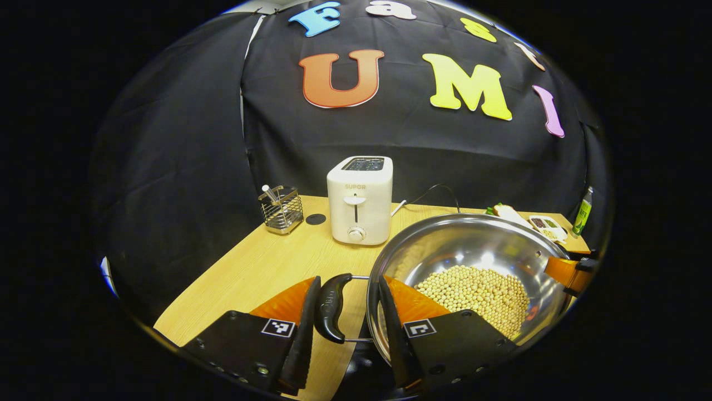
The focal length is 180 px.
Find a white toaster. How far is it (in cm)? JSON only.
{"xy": [359, 180], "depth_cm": 28.3}
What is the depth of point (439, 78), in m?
0.42
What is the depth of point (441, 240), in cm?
20.7
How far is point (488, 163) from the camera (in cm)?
48.9
